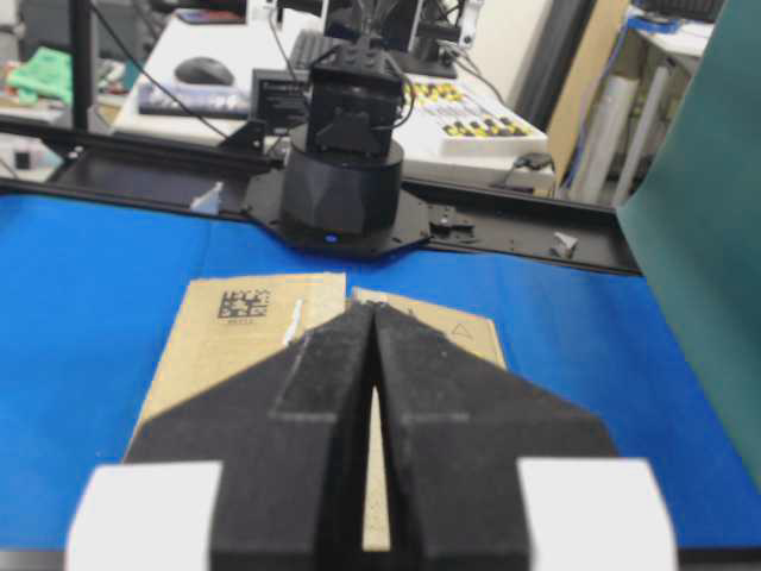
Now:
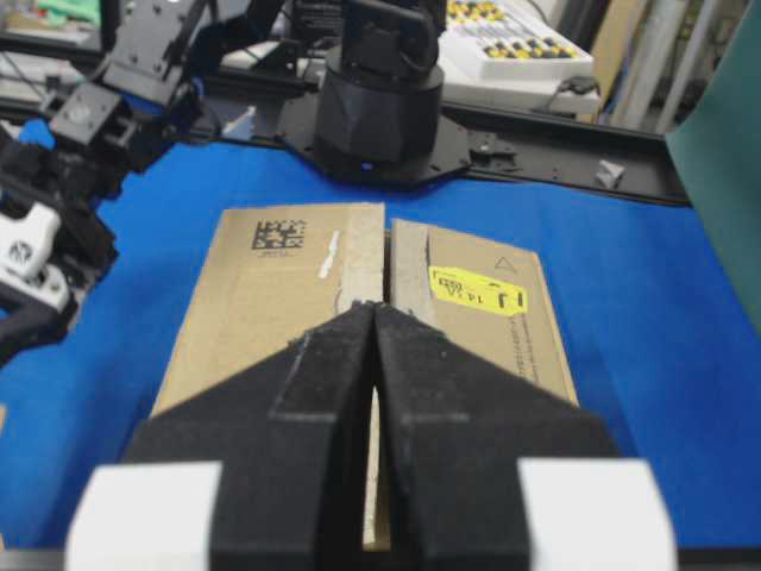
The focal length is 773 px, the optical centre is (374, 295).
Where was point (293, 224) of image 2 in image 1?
[257, 293]
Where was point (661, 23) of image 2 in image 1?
[613, 102]
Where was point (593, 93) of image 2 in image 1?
[548, 168]
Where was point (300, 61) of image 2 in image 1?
[266, 139]
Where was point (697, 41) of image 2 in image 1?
[648, 118]
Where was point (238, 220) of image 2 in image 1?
[204, 290]
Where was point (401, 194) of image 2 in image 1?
[363, 265]
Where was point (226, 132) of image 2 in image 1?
[194, 207]
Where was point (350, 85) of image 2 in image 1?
[314, 161]
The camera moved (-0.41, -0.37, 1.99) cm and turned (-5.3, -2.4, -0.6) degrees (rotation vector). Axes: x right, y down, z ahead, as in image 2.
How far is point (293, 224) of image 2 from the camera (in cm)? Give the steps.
Same point in image 1: (257, 293)
Lens distortion: small
Corrected for the turn = (257, 293) rotated by (5.3, 2.4, 0.6) degrees = (290, 220)
Shift in y = 220 - 224 = -4 px, too small to triangulate
Estimated depth ≈ 47.3 cm
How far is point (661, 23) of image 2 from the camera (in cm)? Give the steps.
Same point in image 1: (613, 102)
Lens distortion: small
Corrected for the turn = (613, 102) rotated by (5.3, 2.4, 0.6) degrees = (659, 23)
Shift in x = 659 - 661 = -2 px, too small to triangulate
Estimated depth ≈ 288.6 cm
